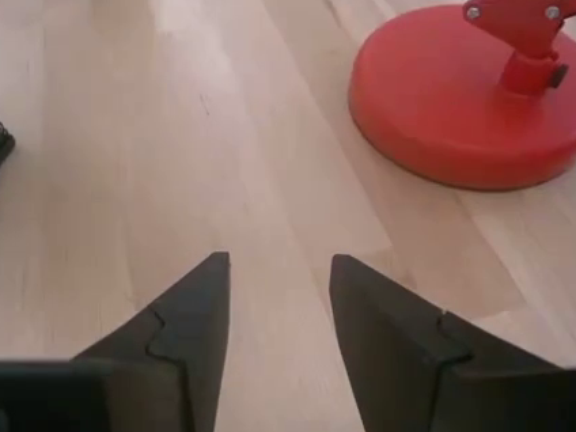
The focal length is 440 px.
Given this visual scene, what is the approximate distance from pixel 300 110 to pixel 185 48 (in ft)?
0.37

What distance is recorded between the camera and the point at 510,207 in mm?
245

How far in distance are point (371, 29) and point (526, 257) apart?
0.654 feet

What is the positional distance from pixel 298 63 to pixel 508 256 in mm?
185

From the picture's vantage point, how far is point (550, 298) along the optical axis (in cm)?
21.6

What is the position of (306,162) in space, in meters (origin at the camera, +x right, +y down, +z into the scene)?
(0.010, -0.032, 0.264)

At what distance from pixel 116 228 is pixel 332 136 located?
0.14 meters

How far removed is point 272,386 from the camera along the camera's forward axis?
0.19 m

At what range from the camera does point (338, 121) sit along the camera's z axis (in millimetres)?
282

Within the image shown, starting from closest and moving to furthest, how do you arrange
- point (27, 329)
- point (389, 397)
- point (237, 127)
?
point (389, 397), point (27, 329), point (237, 127)

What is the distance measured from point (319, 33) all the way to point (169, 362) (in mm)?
321

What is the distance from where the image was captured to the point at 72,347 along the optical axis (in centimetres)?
20.3

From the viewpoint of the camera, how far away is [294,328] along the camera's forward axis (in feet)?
0.68

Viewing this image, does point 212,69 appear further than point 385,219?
Yes

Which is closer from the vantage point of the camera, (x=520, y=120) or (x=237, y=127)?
(x=520, y=120)

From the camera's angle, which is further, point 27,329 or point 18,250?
point 18,250

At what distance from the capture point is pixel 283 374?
197 millimetres

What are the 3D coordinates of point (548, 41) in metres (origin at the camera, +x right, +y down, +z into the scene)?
(0.133, -0.090, 0.237)

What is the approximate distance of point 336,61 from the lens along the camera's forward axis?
0.31 metres

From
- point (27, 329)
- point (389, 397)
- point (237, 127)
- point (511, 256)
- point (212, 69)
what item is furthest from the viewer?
point (212, 69)

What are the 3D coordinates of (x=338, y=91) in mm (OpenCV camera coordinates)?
(33, -83, 296)

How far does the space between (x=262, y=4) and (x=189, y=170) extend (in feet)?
0.58

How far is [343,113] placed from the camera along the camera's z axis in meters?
0.28
